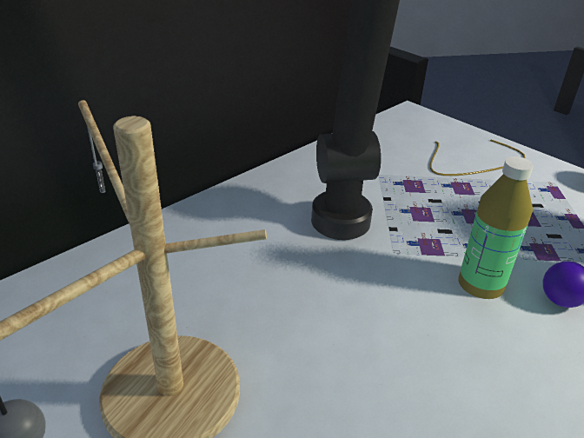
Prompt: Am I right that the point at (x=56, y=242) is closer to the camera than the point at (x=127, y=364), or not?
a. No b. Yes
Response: a

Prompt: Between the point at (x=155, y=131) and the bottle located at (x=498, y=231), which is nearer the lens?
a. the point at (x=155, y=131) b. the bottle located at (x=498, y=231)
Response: b

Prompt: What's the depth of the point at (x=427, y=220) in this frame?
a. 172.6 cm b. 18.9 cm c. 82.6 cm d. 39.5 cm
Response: c

